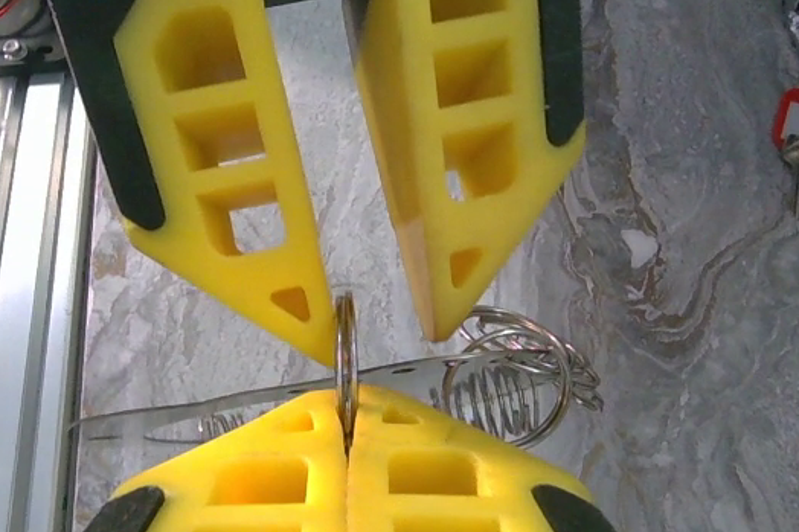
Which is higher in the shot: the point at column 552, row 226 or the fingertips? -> the point at column 552, row 226
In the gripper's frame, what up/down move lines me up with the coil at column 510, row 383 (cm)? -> down 13.2
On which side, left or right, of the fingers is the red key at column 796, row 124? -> right
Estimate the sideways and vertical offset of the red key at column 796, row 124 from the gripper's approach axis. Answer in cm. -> right 26.7; down 3.7
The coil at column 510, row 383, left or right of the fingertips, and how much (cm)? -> right 8.1
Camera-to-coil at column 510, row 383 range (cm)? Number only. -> 28.6
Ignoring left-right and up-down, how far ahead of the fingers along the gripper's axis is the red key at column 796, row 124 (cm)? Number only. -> 25.9
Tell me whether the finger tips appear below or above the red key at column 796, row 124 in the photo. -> below
